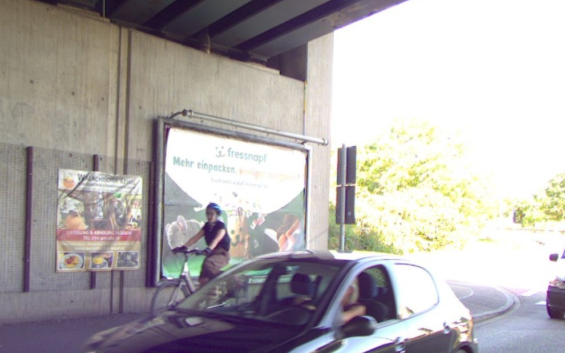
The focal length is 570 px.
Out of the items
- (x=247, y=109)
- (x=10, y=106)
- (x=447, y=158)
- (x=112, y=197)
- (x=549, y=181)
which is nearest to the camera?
(x=10, y=106)

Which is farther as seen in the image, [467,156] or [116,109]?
[467,156]

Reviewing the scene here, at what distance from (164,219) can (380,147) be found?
55.4 meters

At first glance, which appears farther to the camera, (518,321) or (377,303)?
(518,321)

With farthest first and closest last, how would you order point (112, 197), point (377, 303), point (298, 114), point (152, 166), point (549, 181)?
1. point (549, 181)
2. point (298, 114)
3. point (152, 166)
4. point (112, 197)
5. point (377, 303)

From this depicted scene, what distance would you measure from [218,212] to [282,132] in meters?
2.92

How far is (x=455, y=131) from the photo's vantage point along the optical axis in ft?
208

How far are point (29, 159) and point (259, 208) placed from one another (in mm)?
4596

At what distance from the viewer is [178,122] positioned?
9.64m

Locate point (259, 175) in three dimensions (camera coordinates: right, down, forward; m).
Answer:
(-0.46, 0.00, 11.02)

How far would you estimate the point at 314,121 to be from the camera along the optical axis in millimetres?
12451

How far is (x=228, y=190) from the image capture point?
10422 millimetres

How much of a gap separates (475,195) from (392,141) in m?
11.1

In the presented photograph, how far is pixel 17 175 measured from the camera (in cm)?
764

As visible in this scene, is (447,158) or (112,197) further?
(447,158)

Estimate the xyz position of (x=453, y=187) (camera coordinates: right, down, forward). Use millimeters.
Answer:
(16435, 1165, 57772)

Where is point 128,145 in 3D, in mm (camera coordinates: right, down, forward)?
(-2496, -486, 9019)

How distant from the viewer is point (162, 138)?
9.32 metres

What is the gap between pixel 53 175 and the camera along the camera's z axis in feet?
26.3

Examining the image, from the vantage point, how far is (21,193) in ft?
25.1

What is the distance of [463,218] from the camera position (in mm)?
53684

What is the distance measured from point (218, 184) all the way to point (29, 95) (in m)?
3.66

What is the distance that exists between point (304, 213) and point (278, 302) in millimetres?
6482
